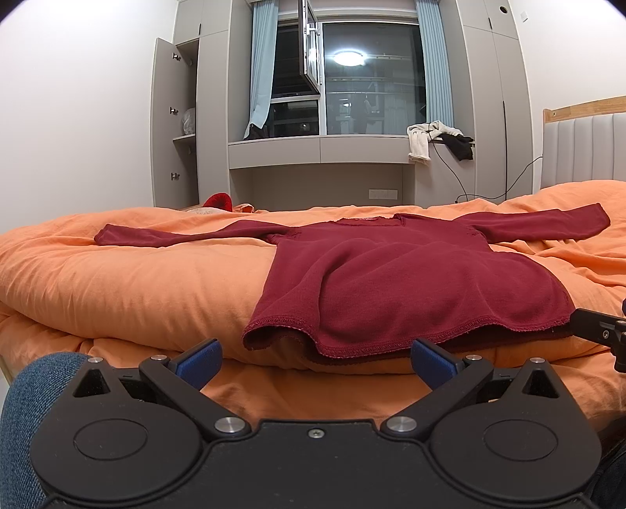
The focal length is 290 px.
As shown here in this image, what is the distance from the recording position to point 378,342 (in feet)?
0.832

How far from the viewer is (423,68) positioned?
92.32 inches

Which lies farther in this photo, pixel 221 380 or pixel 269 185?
pixel 269 185

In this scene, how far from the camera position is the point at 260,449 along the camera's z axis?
0.176 feet

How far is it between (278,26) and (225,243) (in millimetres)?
2854

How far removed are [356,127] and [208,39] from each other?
5.307 ft

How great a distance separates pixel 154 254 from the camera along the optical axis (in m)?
0.384

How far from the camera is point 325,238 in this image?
520 mm

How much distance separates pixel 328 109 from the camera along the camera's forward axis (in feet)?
8.367

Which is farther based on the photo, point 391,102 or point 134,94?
point 391,102

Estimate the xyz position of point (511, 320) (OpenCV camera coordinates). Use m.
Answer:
(0.194, 0.050, 0.247)

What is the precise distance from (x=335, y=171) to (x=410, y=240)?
2097 millimetres

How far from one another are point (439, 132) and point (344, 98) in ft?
3.757

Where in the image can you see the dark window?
(372, 78)

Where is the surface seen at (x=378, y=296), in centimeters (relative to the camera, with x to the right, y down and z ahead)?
(5.8, 2.5, 27.9)

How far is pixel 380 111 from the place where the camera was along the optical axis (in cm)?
254.1

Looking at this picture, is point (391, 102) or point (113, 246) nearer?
point (113, 246)

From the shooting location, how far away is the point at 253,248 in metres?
0.419
